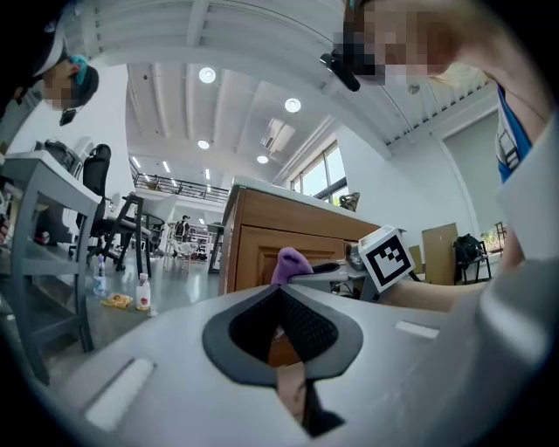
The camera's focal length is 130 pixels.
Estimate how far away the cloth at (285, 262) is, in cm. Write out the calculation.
Real size ≈ 5.2 cm
Edge pixels: (280, 249), (292, 277)
Apparent size = sqrt((292 - 280)^2 + (277 - 249)^2) = 30 px
Depth = focal length * real size / apparent size = 130 * 5.2 / 30 = 22.5 cm
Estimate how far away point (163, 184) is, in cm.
491.7
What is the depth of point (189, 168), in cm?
514.7
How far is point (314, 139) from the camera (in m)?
4.355
